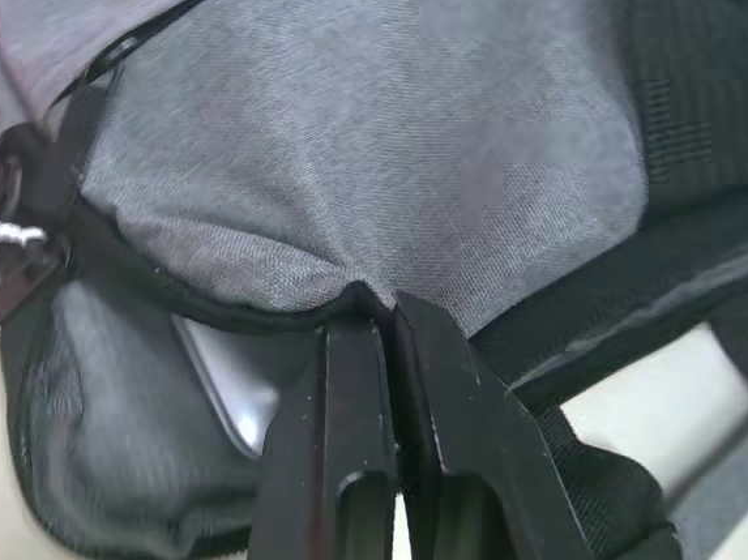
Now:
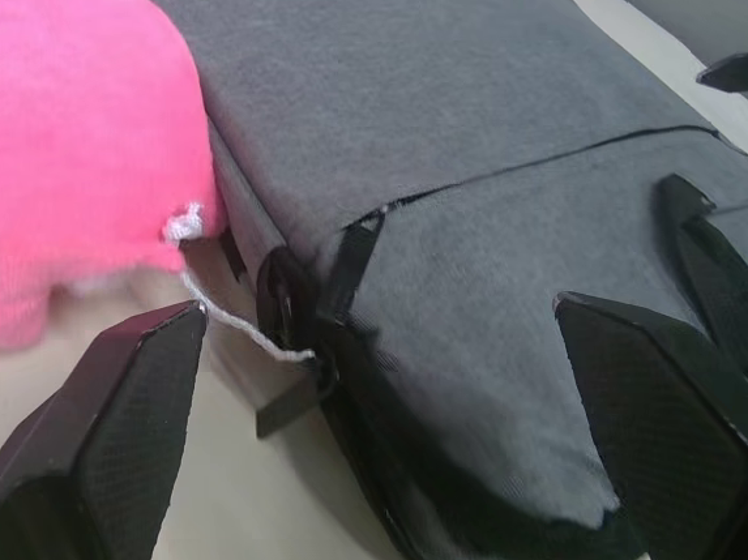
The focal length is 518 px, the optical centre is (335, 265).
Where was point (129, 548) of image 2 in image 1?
on the gripper
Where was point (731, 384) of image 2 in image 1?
on the gripper
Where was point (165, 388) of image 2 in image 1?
on the gripper
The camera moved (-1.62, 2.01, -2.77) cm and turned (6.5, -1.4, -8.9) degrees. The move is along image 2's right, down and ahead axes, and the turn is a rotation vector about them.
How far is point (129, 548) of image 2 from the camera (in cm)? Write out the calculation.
Match in image 1: it moves with the camera, so can't triangulate
Depth by eye: about 6.7 cm
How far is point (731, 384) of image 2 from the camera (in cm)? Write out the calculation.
Match in image 1: it moves with the camera, so can't triangulate
Depth by eye: about 6.4 cm
